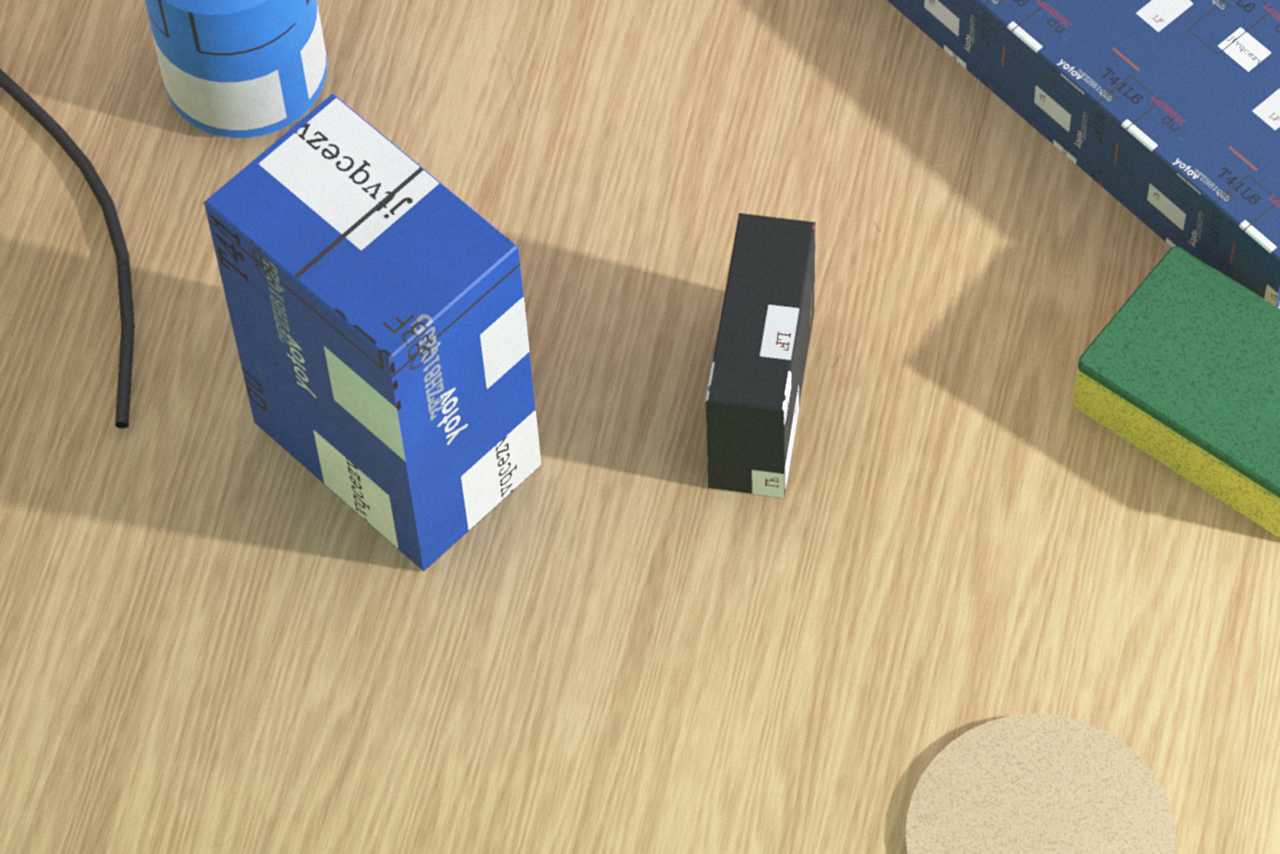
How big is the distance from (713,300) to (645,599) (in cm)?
13.1

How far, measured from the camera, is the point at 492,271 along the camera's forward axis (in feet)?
4.59

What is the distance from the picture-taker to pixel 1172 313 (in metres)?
1.52

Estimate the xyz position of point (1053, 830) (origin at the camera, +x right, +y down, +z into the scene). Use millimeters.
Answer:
(148, 144, 1457)

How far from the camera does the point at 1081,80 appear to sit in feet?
5.10

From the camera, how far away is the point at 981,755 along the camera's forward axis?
1472 mm

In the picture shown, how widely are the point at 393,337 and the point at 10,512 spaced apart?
22.5cm

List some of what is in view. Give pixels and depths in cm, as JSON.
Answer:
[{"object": "box", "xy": [378, 329], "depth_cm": 138.6}]

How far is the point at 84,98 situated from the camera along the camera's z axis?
1627 mm

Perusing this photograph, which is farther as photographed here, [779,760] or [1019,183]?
[1019,183]

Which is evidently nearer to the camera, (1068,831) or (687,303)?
(1068,831)

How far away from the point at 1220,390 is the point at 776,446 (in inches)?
6.55

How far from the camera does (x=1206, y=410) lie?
1504 millimetres

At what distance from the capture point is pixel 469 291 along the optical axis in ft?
4.58

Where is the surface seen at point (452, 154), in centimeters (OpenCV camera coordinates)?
(-7.4, -10.8, 160.9)

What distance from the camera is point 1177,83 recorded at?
5.098ft

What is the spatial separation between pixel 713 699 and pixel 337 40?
1.081 ft
